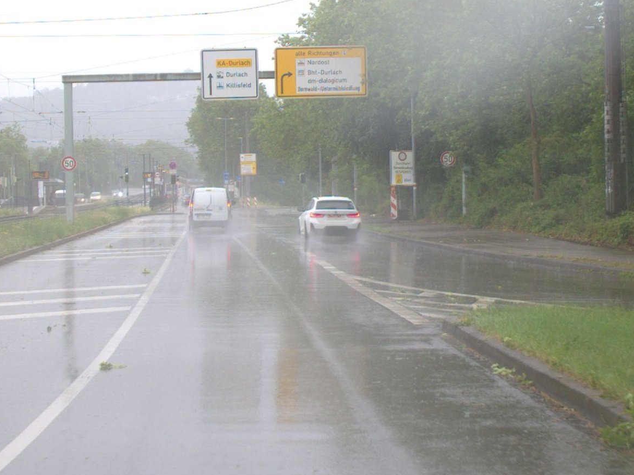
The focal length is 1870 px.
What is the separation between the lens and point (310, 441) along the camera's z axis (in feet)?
243

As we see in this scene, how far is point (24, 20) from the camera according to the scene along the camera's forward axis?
2864 inches

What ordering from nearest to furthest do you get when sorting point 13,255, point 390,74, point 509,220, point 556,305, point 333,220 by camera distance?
point 556,305, point 13,255, point 333,220, point 509,220, point 390,74

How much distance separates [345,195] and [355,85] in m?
14.8

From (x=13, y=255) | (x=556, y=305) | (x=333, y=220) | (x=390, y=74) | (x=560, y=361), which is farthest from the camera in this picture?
(x=390, y=74)

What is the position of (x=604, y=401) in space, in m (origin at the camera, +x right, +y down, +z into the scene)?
(1.94, 1.10, 12.70)

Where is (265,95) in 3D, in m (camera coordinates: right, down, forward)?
(-2.02, -5.59, 73.88)

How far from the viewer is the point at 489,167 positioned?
245 feet

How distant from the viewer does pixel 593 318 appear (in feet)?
64.9

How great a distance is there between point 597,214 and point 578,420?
42460 mm

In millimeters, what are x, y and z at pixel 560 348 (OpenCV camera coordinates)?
(2084, 949, 16084)

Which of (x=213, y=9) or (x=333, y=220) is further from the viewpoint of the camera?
(x=213, y=9)

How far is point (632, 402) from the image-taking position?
12.5 m

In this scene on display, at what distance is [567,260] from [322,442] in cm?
3501

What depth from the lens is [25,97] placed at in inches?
2884

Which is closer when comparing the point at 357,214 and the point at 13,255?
the point at 13,255

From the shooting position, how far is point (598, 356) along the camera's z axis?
50.3 ft

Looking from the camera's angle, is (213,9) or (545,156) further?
(213,9)

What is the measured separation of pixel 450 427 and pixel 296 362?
6.58 meters

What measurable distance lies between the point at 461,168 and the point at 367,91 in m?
4.87

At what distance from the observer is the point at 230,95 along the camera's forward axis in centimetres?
7382

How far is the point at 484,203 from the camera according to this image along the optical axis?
74.1 m

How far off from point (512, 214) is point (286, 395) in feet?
44.1
